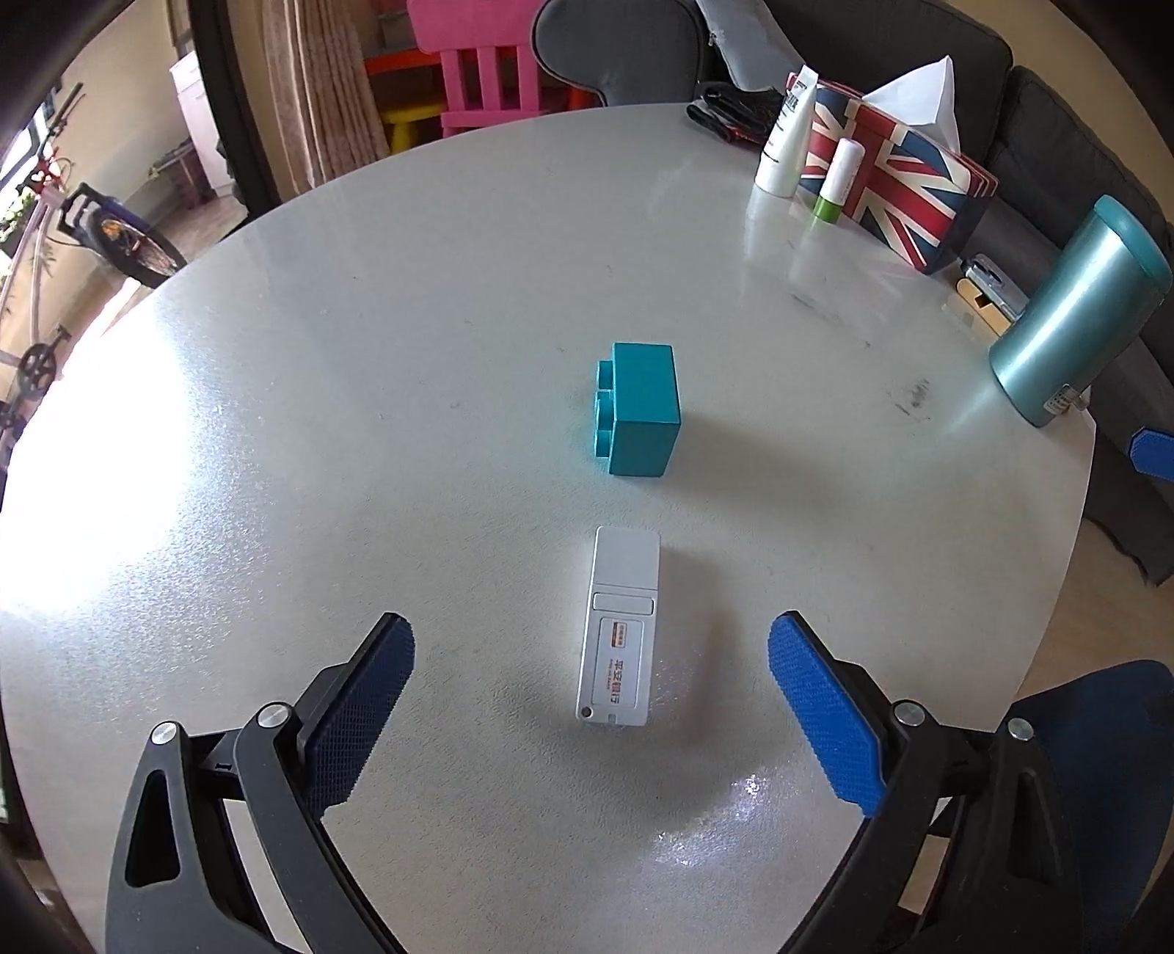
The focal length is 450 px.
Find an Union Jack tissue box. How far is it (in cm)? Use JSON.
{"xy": [919, 197], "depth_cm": 19.5}
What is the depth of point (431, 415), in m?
0.159
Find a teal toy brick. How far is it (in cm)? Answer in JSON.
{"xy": [637, 409], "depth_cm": 12.5}
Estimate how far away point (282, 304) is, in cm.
18.9
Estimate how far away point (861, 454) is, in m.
0.161
